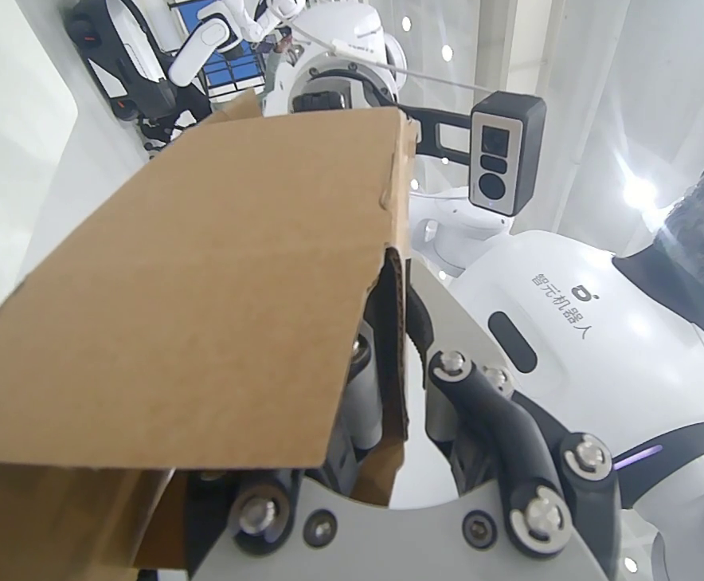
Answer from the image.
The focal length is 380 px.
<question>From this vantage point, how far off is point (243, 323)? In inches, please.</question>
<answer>Estimated at 3.4 inches.</answer>
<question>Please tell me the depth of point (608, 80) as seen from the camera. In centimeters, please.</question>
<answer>373.0 centimeters or so.</answer>
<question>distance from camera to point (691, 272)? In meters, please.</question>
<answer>About 0.359 meters from the camera.</answer>
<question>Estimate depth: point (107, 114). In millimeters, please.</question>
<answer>Close to 2421 millimeters.</answer>
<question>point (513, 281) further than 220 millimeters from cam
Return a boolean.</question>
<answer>true</answer>
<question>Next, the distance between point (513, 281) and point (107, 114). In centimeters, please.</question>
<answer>~287.6 centimeters</answer>
